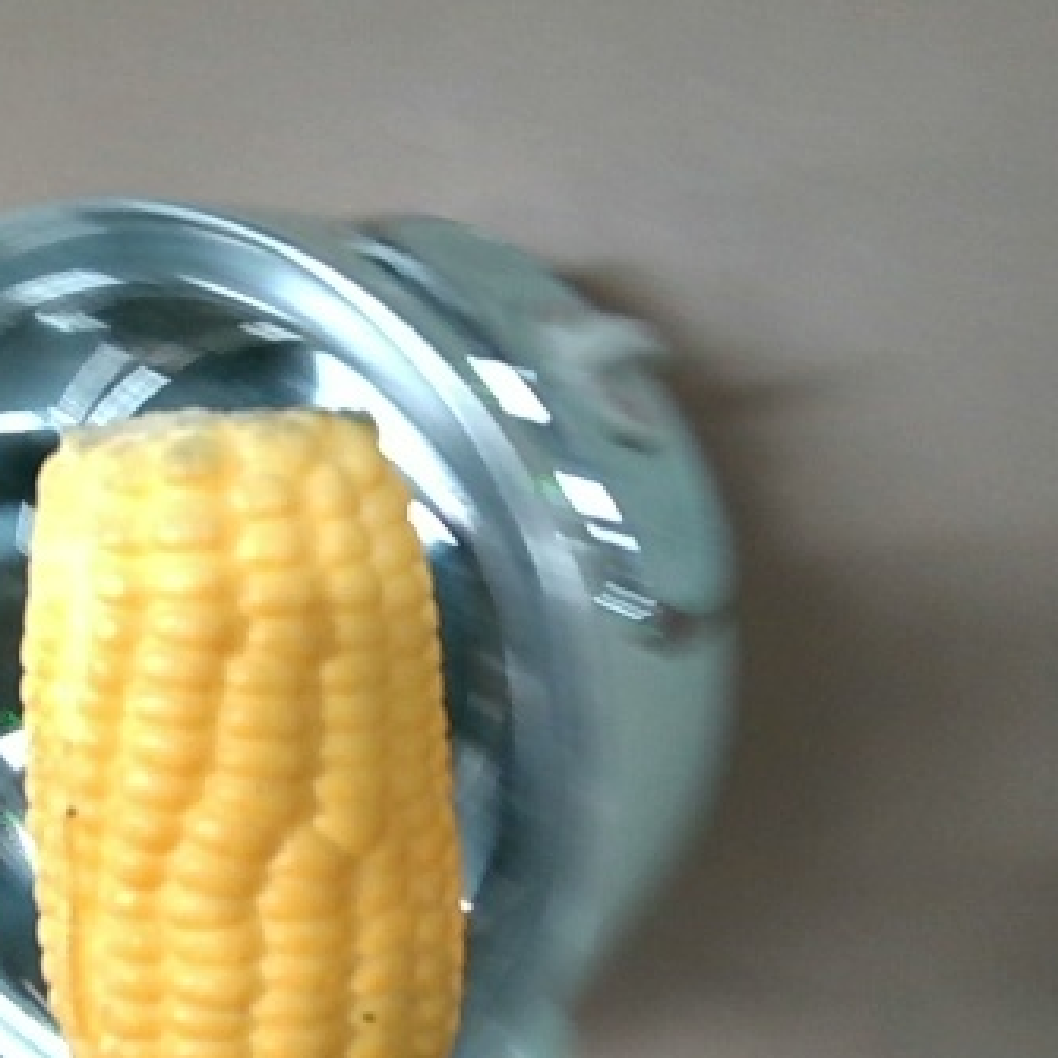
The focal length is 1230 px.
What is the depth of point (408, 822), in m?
0.121
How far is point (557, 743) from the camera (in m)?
0.235
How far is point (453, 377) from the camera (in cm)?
22.7
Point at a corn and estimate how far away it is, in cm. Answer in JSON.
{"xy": [241, 816], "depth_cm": 11.3}
